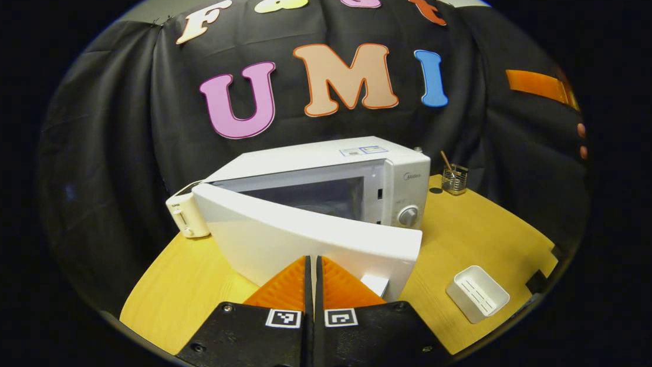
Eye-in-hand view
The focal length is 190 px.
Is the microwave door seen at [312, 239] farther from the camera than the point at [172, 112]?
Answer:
No.
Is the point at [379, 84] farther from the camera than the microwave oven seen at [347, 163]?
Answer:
Yes.
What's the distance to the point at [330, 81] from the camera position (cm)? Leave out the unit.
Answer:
53.3
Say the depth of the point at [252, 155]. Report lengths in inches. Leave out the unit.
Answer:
16.5
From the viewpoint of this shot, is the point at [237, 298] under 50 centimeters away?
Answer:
Yes.
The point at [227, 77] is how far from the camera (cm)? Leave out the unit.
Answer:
50.0
